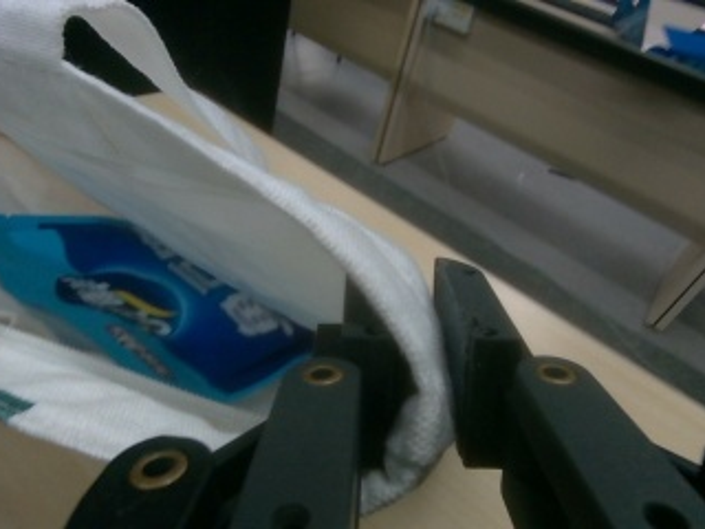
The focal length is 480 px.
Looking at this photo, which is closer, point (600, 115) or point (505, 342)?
point (505, 342)

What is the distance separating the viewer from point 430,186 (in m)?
2.05

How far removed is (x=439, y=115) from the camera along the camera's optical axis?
2238mm

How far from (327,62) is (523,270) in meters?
1.77

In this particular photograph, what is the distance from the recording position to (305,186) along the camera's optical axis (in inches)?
23.12

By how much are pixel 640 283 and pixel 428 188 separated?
92.2 cm

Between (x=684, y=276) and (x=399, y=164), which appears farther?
(x=399, y=164)

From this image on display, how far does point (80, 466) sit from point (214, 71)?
153.5cm

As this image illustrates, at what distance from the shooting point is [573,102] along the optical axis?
58.95 inches

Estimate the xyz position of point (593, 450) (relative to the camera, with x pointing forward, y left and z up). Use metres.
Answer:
(0.054, -0.028, -0.021)

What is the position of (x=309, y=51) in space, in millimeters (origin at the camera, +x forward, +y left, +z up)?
(2842, 253, 1263)

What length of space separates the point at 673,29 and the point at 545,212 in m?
0.99

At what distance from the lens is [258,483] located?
0.05 metres

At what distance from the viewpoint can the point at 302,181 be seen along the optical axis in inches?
23.26

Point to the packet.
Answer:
(150, 307)

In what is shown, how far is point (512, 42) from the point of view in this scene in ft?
5.03

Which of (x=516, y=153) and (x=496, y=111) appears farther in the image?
(x=516, y=153)

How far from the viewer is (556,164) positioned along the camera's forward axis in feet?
5.35
